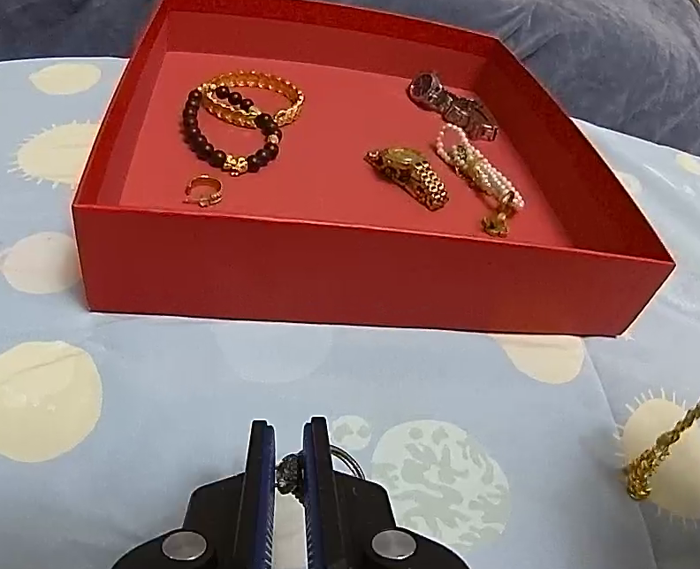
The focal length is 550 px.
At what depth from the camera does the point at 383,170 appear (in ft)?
0.96

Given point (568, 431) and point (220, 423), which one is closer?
point (220, 423)

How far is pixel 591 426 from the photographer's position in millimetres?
206

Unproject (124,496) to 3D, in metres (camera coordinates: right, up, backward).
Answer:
(-0.066, -0.063, -0.143)

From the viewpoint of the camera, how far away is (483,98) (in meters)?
0.39

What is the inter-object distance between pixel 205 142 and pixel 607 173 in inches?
8.15

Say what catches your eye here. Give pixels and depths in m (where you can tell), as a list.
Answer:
- silver ring [347,459]
- bead bracelet [224,134]
- gold bangle [264,99]
- red tray [361,276]: 0.192 m

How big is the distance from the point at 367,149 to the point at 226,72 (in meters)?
0.11

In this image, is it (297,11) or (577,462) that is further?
(297,11)

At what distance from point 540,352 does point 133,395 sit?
16.5 cm

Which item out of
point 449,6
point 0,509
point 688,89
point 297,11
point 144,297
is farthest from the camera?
point 688,89

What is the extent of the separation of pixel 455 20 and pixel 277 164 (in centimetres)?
64.6

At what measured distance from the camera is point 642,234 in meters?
0.23

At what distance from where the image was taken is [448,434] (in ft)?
0.62

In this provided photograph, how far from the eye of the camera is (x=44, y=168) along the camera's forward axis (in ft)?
0.76

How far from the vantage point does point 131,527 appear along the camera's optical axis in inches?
5.40

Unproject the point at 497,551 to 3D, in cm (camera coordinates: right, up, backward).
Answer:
(5.0, -8.6, -16.0)

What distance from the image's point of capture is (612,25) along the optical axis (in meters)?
0.85
